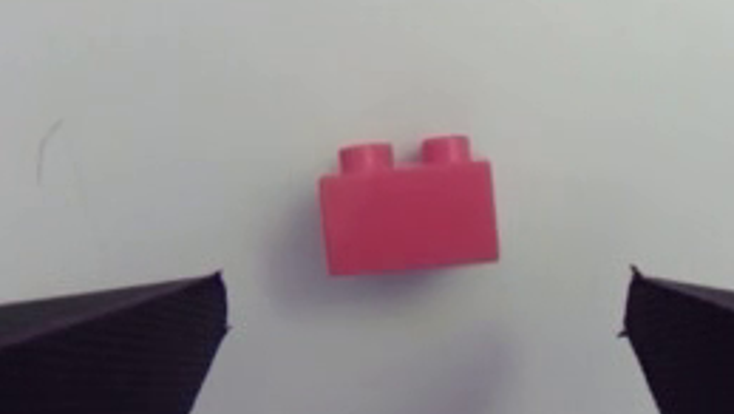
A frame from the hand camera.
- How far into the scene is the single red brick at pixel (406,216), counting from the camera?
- 114 millimeters
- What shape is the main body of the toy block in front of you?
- Its main body looks like a rectangular box.
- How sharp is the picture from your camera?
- The picture is somewhat soft and slightly blurry.
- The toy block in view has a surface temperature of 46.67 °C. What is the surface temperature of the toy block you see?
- The toy block's surface temperature is 46.67 °C.
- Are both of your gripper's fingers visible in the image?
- Yes, both are visible.
